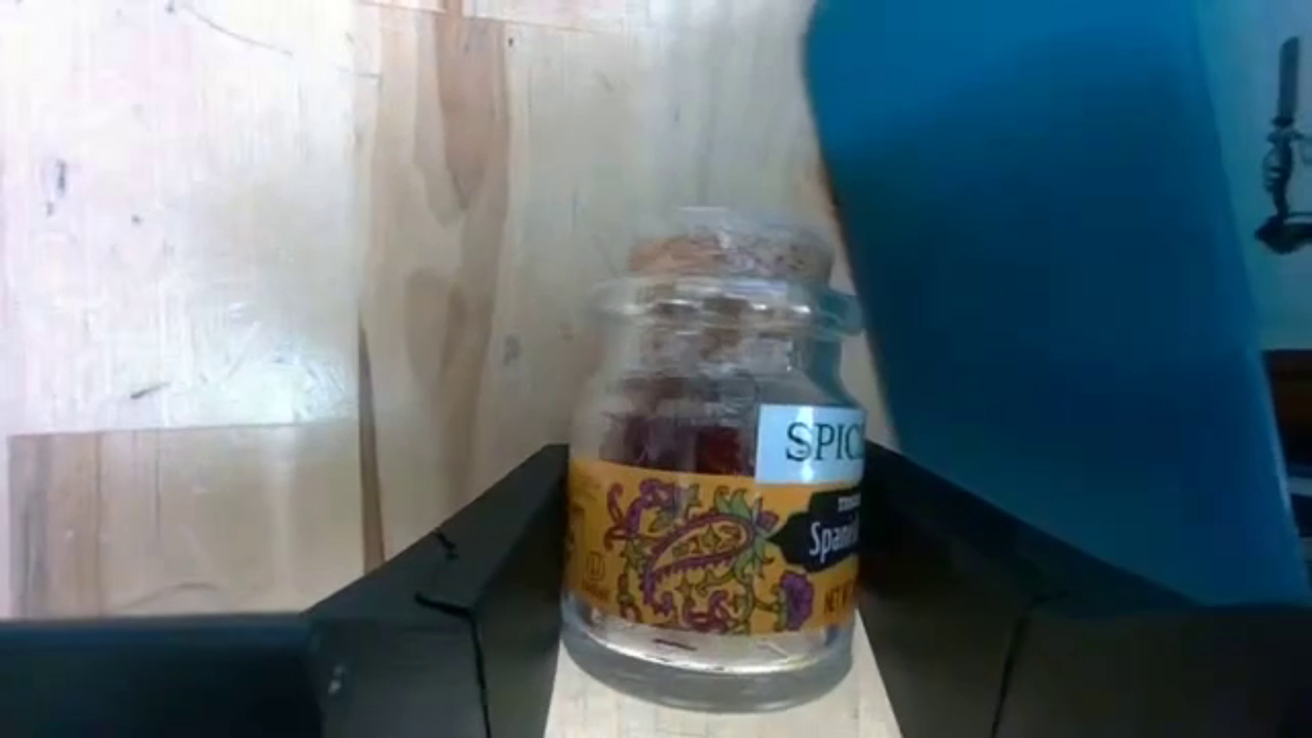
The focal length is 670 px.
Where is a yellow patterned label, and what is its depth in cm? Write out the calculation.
Position in the image: (704, 552)
Edges: (567, 538), (855, 564)
Size in the image = sqrt((855 - 567)**2 + (564 - 538)**2) = 289 px
Physical size ~ 3.6 cm
Distance from the camera = focal length * physical size / size in the image = 670 * 3.6 / 289 = 8.3 cm
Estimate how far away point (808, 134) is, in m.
0.121
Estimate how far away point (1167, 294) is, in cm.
6.9
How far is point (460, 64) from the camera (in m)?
0.103
